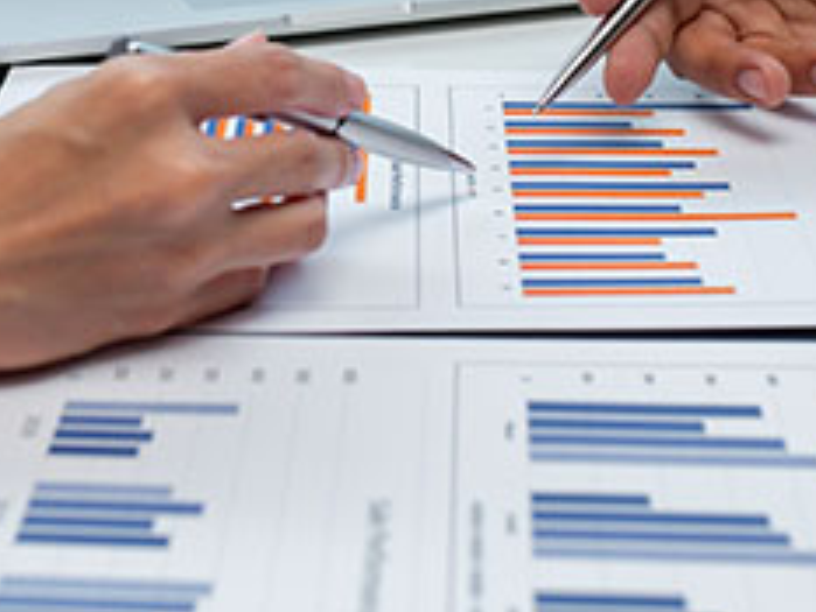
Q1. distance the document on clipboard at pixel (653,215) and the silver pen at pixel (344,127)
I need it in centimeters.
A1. 9.1

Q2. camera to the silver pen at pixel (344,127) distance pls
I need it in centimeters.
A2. 83.7

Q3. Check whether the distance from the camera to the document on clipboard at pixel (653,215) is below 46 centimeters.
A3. no

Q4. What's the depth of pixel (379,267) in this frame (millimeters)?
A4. 825

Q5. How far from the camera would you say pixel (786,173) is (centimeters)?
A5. 87.9

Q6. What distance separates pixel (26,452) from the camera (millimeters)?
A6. 742

